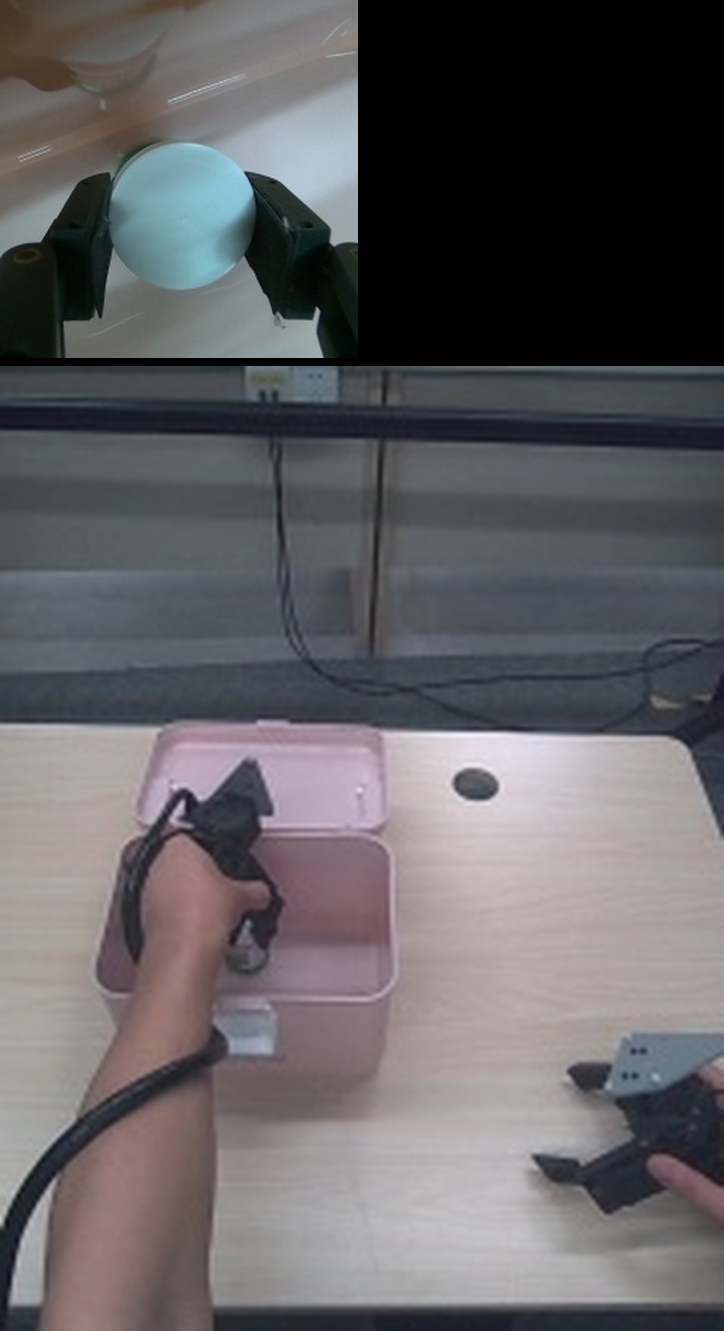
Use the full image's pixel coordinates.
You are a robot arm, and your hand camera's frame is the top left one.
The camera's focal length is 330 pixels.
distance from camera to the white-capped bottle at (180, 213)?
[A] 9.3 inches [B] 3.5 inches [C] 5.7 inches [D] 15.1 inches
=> [B]
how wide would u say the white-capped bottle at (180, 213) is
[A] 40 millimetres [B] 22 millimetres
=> [A]
